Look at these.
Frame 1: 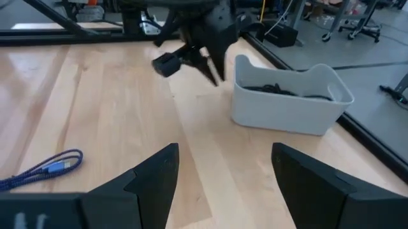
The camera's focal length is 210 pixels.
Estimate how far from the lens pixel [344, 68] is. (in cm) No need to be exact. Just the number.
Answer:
239
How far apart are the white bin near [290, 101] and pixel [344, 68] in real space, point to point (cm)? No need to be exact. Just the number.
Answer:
262
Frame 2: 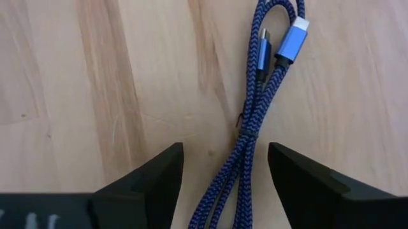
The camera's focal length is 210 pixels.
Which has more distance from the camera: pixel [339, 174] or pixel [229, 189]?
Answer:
pixel [229, 189]
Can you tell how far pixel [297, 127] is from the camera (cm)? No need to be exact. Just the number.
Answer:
11
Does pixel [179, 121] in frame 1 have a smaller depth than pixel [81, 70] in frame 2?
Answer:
no
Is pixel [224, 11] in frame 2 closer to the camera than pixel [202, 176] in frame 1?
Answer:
yes
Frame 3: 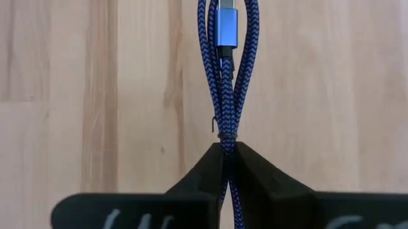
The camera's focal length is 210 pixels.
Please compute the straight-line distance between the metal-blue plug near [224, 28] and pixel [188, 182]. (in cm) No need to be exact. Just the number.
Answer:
7
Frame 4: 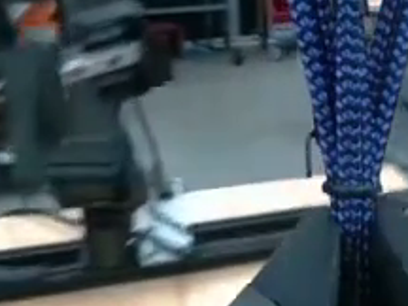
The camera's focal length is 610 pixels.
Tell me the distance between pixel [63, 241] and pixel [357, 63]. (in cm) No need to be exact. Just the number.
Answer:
64
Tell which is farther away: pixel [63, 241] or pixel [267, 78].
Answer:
pixel [267, 78]
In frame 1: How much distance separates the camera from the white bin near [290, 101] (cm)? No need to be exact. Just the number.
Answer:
31
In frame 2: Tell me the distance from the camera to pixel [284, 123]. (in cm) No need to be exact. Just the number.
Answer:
11
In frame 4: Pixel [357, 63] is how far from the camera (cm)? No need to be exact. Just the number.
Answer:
9
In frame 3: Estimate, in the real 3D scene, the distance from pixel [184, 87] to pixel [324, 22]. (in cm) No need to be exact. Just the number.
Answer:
13
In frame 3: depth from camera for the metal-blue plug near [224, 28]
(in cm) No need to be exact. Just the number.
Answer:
9
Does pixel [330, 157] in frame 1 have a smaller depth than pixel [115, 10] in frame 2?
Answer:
no
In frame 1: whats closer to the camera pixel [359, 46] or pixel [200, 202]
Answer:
pixel [200, 202]
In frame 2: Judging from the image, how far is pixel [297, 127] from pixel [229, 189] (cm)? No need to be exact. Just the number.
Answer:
5
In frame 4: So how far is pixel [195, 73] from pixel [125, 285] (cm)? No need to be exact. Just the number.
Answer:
338
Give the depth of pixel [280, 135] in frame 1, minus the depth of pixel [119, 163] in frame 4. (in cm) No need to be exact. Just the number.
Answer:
-24
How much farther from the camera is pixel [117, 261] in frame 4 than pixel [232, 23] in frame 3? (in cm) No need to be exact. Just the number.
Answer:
55
